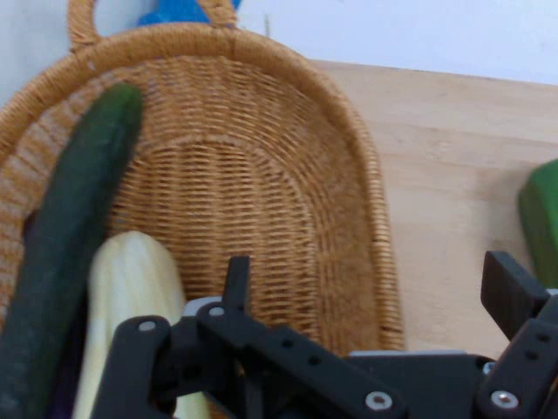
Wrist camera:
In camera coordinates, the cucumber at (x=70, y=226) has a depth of 309 mm.
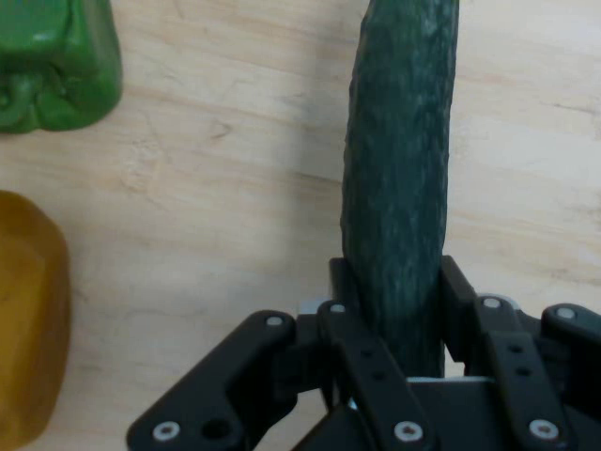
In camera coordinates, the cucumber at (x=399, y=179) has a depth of 172 mm.
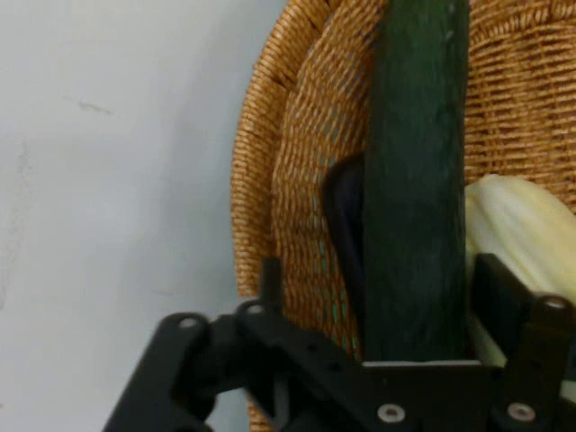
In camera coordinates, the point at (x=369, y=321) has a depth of 199 mm.
